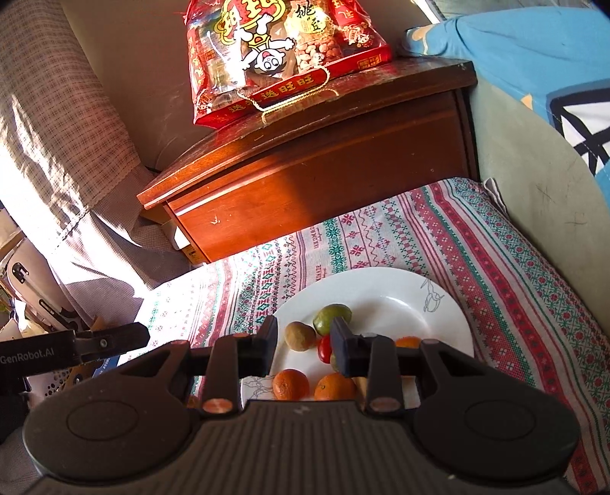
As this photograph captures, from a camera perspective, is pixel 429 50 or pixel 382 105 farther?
pixel 429 50

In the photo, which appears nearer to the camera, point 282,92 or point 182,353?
point 182,353

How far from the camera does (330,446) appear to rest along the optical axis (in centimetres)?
4.5

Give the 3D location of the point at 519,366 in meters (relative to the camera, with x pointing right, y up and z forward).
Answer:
(0.161, -0.082, 0.152)

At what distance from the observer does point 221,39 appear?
0.399m

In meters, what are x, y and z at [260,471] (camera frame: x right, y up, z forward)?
(-0.007, -0.037, 0.038)

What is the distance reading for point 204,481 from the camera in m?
0.034

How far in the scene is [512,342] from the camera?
169mm

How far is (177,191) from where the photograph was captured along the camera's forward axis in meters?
0.365

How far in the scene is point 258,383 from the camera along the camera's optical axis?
24.2cm

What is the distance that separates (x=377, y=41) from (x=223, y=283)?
1.538 ft

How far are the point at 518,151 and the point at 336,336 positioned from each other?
267 millimetres

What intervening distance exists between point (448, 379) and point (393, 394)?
16mm

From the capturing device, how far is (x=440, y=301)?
22.2cm

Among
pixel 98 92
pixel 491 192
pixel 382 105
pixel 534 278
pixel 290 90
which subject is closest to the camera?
pixel 534 278

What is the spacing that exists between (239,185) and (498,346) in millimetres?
350

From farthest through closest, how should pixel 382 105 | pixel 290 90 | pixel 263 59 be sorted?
pixel 290 90
pixel 263 59
pixel 382 105

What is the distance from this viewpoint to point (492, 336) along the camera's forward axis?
0.609 ft

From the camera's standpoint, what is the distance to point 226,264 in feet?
1.355

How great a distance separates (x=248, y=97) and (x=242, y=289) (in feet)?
1.134

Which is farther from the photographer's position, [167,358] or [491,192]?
[491,192]

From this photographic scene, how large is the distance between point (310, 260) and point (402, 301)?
5.53 inches

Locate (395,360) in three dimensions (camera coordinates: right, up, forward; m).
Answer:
(0.028, -0.031, 0.078)
